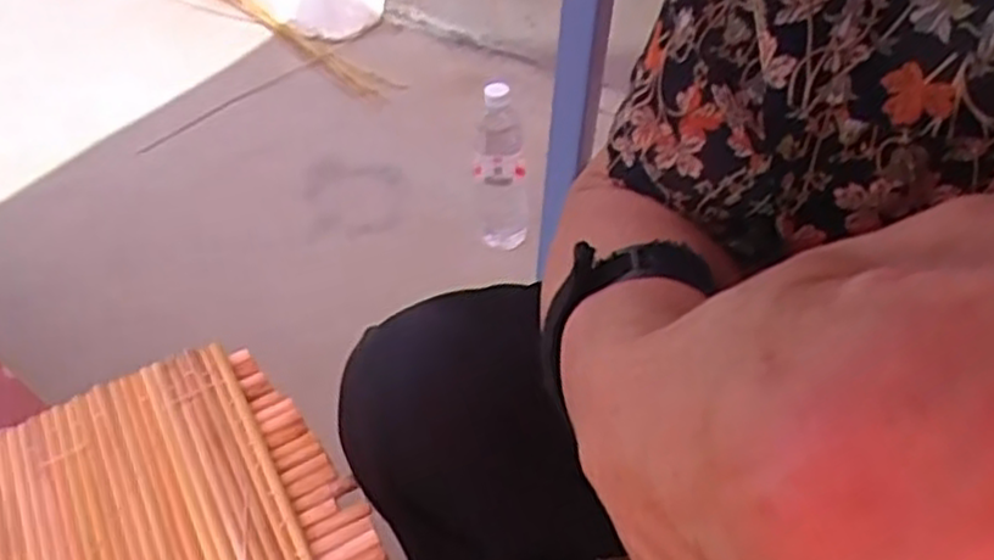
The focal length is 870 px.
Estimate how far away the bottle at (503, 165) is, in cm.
111.2
